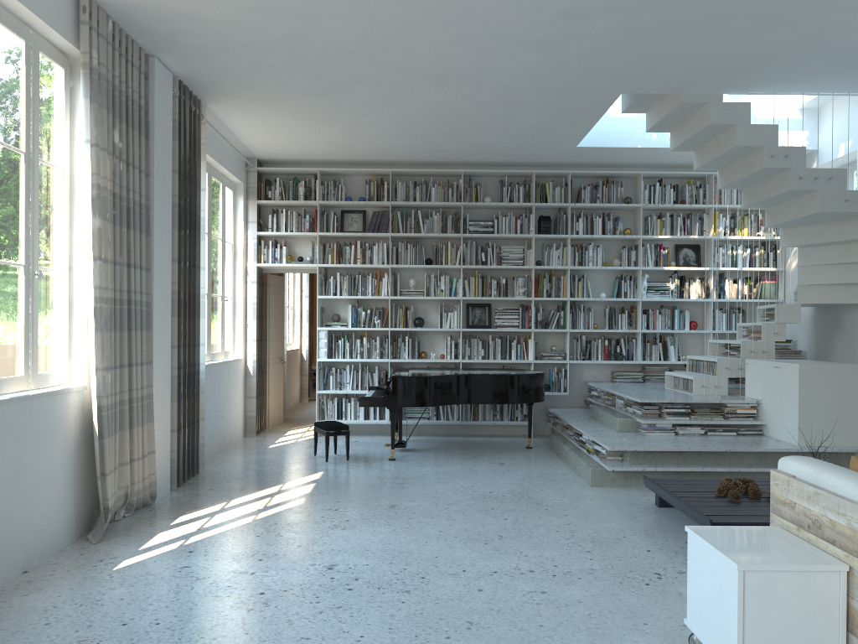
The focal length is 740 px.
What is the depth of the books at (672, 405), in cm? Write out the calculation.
Edge pixels: (660, 405), (689, 405)
Physical span ≈ 27.1 cm
Span in pixels = 689 - 660 = 29 px
Depth = focal length * physical span / span in pixels = 740 * 27.1 / 29 = 691.5 cm
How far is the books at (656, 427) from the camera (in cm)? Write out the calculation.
Edge pixels: (638, 428), (674, 428)
Physical span ≈ 32.7 cm
Span in pixels = 674 - 638 = 36 px
Depth = focal length * physical span / span in pixels = 740 * 32.7 / 36 = 672.2 cm
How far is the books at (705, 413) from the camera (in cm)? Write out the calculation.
Edge pixels: (690, 414), (723, 414)
Physical span ≈ 30.3 cm
Span in pixels = 723 - 690 = 33 px
Depth = focal length * physical span / span in pixels = 740 * 30.3 / 33 = 679.5 cm
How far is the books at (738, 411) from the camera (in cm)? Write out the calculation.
Edge pixels: (723, 409), (757, 410)
Physical span ≈ 31.0 cm
Span in pixels = sqrt((757 - 723)^2 + (410 - 409)^2) = 34 px
Depth = focal length * physical span / span in pixels = 740 * 31.0 / 34 = 674.7 cm
